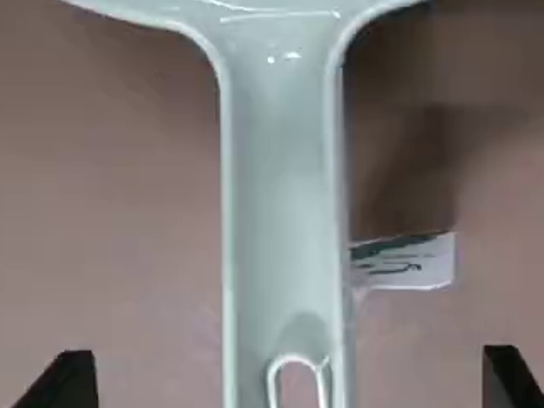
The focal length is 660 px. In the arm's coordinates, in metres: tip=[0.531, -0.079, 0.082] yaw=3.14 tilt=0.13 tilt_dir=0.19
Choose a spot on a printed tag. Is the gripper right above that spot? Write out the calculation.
Printed tag: pixel (402, 263)
Spot straight below the gripper: (295, 361)
Error right in the image: about 0.023 m
Error up in the image: about -0.001 m
Image right, in the arm's axes = (cos(yaw), sin(yaw)) = (cos(3.14), sin(3.14)) = (-1.000, 0.002)
Image up, in the arm's axes = (-sin(yaw), cos(yaw)) = (-0.002, -1.000)
Move = error right * image right + error up * image up = 0.023 * (-1.000, 0.002) + (-0.001) * (-0.002, -1.000) = (-0.023, 0.001) m
Target = tip + move = (0.531, -0.079) + (-0.023, 0.001) = (0.508, -0.078) m
Length of the move = sqrt((-0.023)^2 + 0.001^2) = 0.023 m
Lined up (within 0.02 m)? 0.023 >= 0.02, so no
